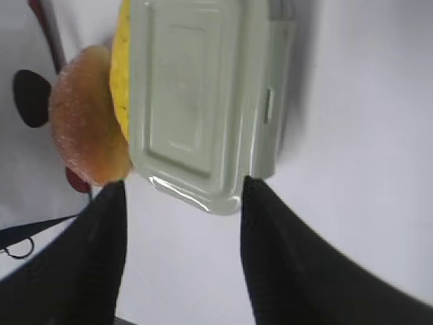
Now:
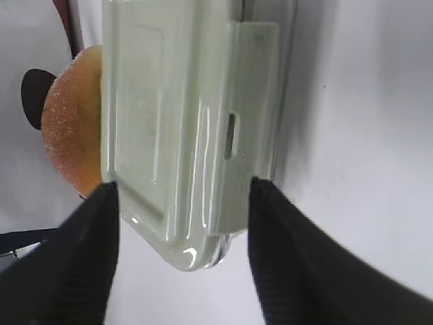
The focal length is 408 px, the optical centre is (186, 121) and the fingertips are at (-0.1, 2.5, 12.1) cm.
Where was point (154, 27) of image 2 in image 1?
[195, 27]
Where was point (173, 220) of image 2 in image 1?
[220, 175]
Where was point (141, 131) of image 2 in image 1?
[182, 109]
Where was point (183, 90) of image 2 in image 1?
[230, 74]
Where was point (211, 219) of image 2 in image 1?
[252, 170]
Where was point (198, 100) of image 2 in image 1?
[243, 80]
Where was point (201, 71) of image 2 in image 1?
[245, 58]
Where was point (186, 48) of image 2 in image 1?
[232, 42]
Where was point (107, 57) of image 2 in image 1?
[140, 52]
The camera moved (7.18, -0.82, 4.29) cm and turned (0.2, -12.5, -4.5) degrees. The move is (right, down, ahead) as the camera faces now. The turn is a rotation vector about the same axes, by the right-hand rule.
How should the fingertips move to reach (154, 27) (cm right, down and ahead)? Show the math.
Same point in image 1: (195, 27)
Lens distortion: small
With the camera's turn undone = (195, 27) rotated by (-0.2, 12.5, 4.5) degrees = (293, 30)
Shift in x = 293 - 154 = 139 px
Pixels from centre = 293 - 186 = 107 px
Depth = (focal length * move right - pixels from centre * move ahead) / shift = (408 * 7.18 - 107 * 4.29) / 139 = (2929.44 - 459.03) / 139 = 2470.41 / 139 = 17.8 cm
Right of the camera = (x - centre x) * depth / focal length = (154 - 186) * 17.8 / 408 = -1.4 cm
Down from the camera = (y - centre y) * depth / focal length = (27 - 121) * 17.8 / 408 = -4.1 cm
Offset = (right, down, depth) - fingertips = (-1.4, -4.1, 17.8) - (-0.1, 2.5, 12.1) = (-1.3, -6.6, 5.7) cm
Between the fingers? no
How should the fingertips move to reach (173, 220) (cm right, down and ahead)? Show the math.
Same point in image 1: (220, 175)
Lens distortion: small
With the camera's turn undone = (220, 175) rotated by (-0.2, 12.5, 4.5) degrees = (308, 185)
Shift in x = 308 - 173 = 135 px
Pixels from centre = 308 - 186 = 122 px
Depth = (focal length * move right - pixels from centre * move ahead) / shift = (408 * 7.18 - 122 * 4.29) / 135 = (2929.44 - 523.38) / 135 = 2406.06 / 135 = 17.8 cm
Right of the camera = (x - centre x) * depth / focal length = (173 - 186) * 17.8 / 408 = -0.6 cm
Down from the camera = (y - centre y) * depth / focal length = (220 - 121) * 17.8 / 408 = 4.3 cm
Offset = (right, down, depth) - fingertips = (-0.6, 4.3, 17.8) - (-0.1, 2.5, 12.1) = (-0.5, 1.8, 5.7) cm
Between the fingers? no
